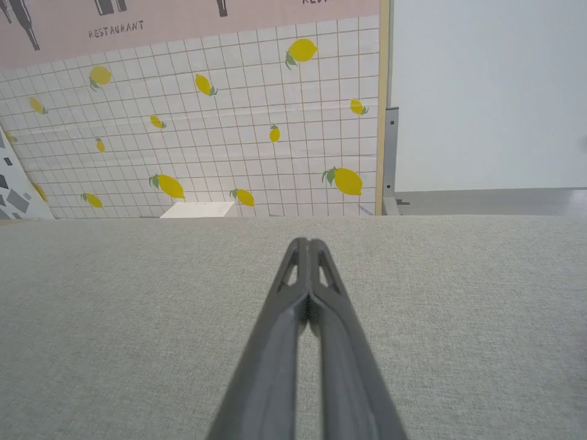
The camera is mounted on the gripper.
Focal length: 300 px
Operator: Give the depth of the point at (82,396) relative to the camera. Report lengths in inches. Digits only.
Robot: 8.5
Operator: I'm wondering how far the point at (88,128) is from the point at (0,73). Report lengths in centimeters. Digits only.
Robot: 31.9
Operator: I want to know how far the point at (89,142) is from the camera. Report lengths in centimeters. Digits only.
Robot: 99.5
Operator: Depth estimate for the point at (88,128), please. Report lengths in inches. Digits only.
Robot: 38.0
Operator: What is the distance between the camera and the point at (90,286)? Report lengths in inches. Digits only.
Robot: 12.8
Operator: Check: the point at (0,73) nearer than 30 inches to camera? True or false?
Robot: false
